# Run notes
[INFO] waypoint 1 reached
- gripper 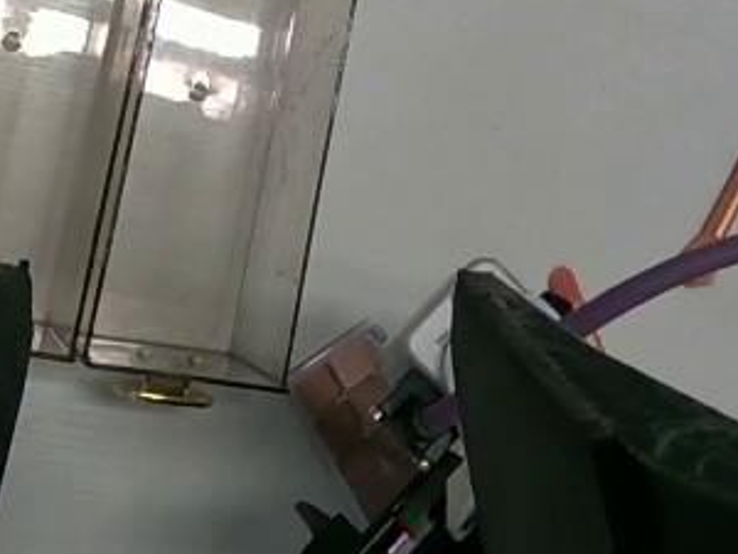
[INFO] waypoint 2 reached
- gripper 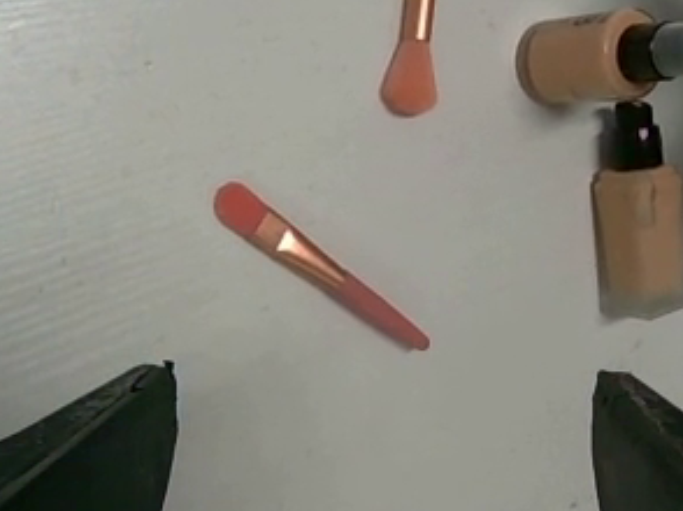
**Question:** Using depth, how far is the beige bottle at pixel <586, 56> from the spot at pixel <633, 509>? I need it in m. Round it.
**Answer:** Between the beige bottle at pixel <586, 56> and the spot at pixel <633, 509>, the distance is 0.28 m.

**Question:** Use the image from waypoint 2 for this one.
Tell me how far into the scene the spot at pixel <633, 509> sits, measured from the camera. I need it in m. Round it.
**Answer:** The photo places the spot at pixel <633, 509> at a depth of 0.12 m.

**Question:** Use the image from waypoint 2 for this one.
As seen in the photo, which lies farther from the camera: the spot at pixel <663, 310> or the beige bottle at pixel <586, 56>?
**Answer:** Depth comparison of the spot at pixel <663, 310> and the beige bottle at pixel <586, 56>: the farther is the spot at pixel <663, 310>.

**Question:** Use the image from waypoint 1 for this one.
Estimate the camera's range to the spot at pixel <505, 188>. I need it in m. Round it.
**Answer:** The distance from the camera to the spot at pixel <505, 188> is 0.48 m.

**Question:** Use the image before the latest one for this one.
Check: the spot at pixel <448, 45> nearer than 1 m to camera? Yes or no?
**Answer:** Yes

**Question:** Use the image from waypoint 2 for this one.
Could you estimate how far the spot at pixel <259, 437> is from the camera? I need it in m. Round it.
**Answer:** By my estimate, the spot at pixel <259, 437> is 0.35 m from the camera.

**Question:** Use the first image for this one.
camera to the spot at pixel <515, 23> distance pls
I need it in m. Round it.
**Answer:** The spot at pixel <515, 23> is at a depth of 0.48 m.

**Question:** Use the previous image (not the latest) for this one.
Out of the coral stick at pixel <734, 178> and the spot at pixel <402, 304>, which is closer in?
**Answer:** For the coral stick at pixel <734, 178> versus the spot at pixel <402, 304>, closer to the camera is the spot at pixel <402, 304>.

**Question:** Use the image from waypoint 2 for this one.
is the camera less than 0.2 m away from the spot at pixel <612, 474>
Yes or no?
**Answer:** Yes

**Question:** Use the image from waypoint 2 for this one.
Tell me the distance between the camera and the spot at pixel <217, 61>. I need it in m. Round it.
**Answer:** The z-distance from the camera to the spot at pixel <217, 61> is 0.33 m.

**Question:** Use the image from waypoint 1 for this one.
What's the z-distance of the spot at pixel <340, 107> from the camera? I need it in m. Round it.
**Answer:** Relative to the camera, the spot at pixel <340, 107> sits at a depth of 0.44 m.

